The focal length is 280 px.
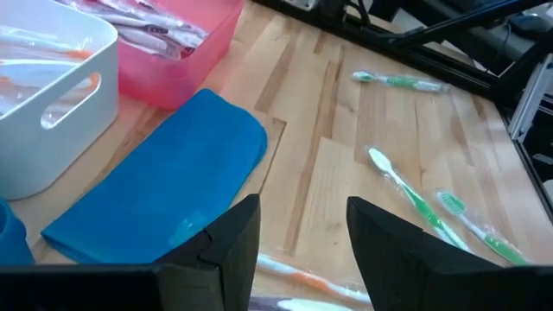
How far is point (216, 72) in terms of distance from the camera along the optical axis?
353 mm

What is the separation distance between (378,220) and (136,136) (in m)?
0.244

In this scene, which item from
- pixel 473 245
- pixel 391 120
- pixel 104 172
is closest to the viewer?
pixel 104 172

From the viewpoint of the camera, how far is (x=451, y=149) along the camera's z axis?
0.394 m

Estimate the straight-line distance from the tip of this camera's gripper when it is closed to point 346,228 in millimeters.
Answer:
168

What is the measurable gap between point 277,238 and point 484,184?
11.91 inches

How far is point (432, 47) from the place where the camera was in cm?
60.3

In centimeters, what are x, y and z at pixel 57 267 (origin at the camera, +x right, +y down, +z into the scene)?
(-2.9, 1.4, 3.6)

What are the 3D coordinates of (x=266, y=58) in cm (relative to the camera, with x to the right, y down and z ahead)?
(-1.8, -14.5, 40.6)

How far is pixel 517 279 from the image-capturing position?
3.9cm

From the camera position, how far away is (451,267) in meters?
0.057

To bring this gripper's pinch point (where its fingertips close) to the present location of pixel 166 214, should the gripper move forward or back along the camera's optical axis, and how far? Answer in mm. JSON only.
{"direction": "forward", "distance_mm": 110}

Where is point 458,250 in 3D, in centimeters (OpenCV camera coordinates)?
(4.2, 2.2, 6.5)

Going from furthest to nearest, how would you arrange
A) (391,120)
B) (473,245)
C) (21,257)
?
(391,120), (473,245), (21,257)

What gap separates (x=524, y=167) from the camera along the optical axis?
1.384ft

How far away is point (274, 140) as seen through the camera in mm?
308

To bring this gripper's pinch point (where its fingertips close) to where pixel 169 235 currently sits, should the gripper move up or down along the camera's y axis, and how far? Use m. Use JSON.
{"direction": "down", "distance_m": 0.039}

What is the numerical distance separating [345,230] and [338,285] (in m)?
0.053

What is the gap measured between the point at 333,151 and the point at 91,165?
9.34 inches

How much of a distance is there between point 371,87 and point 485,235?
9.82 inches

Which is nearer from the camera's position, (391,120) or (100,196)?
(100,196)

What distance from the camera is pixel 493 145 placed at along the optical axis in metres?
0.436

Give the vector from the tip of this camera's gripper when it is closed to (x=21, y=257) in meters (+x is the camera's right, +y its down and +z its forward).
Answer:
(-0.152, 0.036, 0.043)

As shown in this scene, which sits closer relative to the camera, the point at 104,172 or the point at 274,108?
the point at 104,172

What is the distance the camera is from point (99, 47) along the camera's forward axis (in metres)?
0.225

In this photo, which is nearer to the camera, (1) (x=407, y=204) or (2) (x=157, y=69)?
(2) (x=157, y=69)

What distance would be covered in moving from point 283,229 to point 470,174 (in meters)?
0.285
